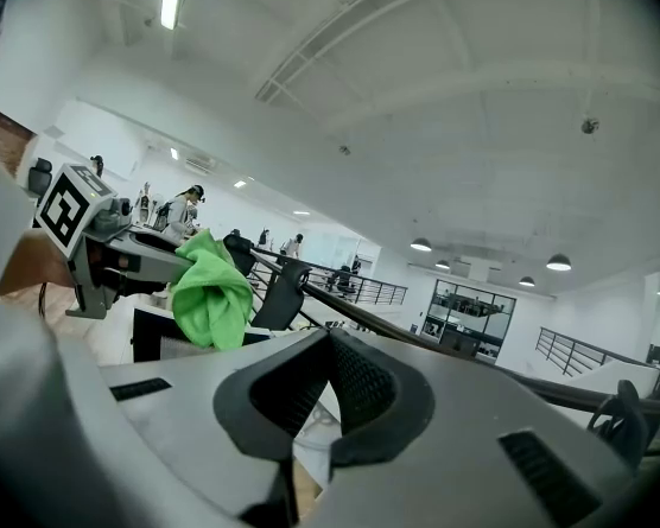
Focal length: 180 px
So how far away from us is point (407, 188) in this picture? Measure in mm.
3840 millimetres.
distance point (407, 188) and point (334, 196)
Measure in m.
1.790 metres.
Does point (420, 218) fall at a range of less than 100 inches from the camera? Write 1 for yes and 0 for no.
0
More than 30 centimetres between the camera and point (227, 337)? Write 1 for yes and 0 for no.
0
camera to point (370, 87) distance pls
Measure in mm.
1723 millimetres.
